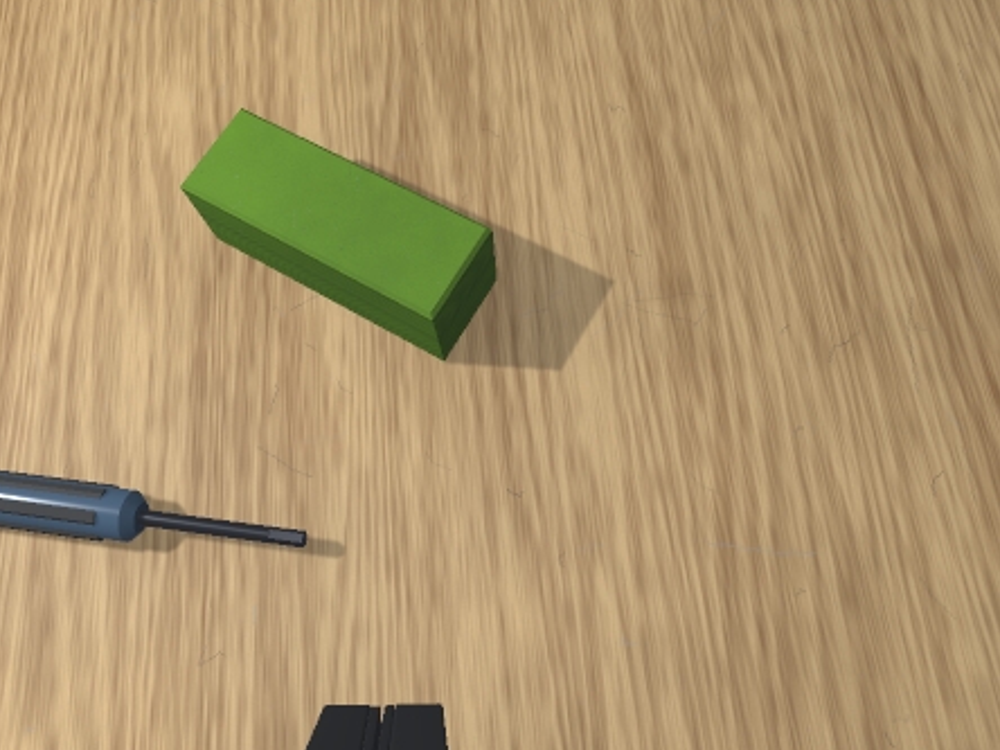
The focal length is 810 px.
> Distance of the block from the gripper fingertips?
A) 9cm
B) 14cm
B
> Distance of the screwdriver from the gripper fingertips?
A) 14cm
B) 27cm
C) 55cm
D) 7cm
A
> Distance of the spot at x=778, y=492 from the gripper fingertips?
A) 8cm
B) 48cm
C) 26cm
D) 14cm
D
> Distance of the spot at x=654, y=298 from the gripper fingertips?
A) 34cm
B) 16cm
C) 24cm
B
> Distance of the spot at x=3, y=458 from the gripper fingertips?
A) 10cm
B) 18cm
B
